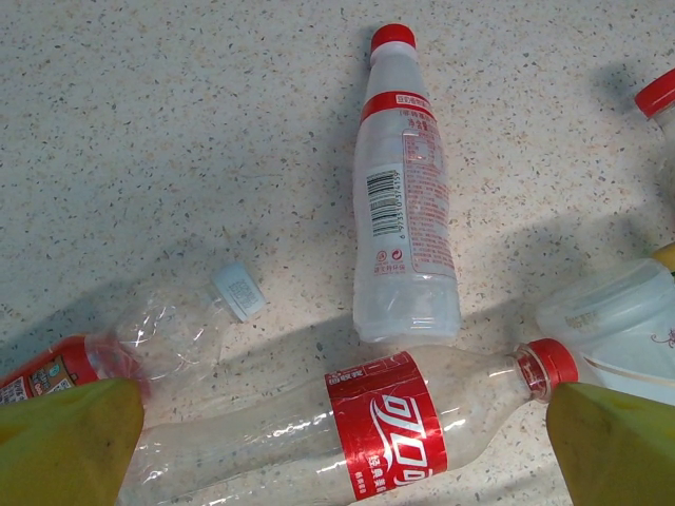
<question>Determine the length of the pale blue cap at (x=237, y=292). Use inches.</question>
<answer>1.1in</answer>
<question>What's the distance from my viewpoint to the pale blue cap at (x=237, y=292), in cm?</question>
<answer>21.4cm</answer>
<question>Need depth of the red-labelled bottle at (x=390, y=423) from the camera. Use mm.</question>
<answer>182mm</answer>
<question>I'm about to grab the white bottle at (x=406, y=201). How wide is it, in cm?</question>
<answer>5.2cm</answer>
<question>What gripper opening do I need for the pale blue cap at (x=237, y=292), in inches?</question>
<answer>0.7in</answer>
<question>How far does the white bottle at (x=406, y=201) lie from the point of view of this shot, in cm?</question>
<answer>21.1cm</answer>
